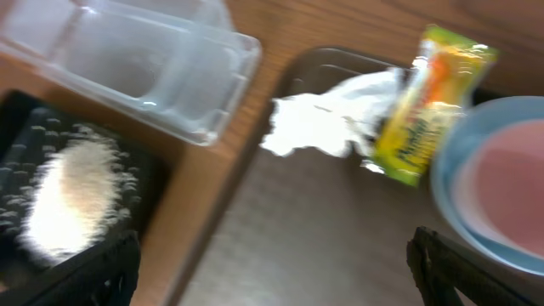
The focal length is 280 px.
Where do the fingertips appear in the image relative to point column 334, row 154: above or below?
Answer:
Below.
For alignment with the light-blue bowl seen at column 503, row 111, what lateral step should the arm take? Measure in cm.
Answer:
Right by 16.9 cm.
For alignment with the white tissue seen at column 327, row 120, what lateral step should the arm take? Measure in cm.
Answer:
Right by 5.2 cm.
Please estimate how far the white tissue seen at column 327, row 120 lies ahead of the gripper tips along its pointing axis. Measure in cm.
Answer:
Approximately 17.0 cm.
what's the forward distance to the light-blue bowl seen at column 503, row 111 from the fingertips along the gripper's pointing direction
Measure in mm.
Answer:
Approximately 121 mm.
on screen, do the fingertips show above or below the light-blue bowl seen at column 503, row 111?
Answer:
Below.
